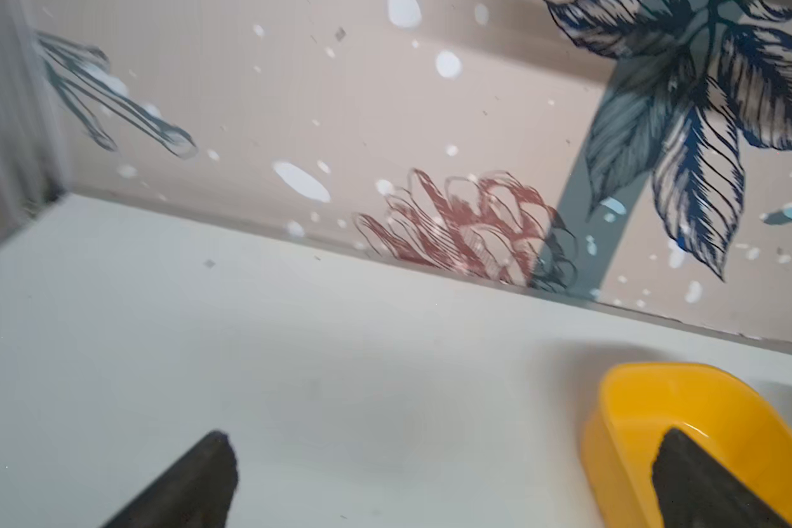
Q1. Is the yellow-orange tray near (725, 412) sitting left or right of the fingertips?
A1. Right.

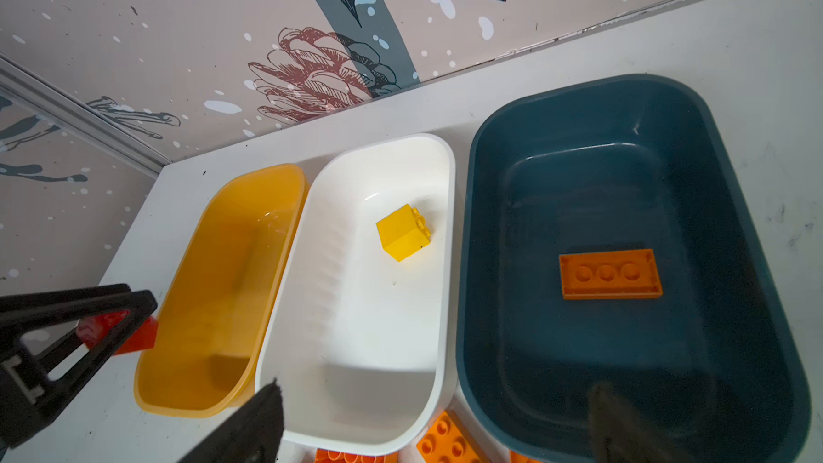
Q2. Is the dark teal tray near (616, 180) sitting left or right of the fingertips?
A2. Right.

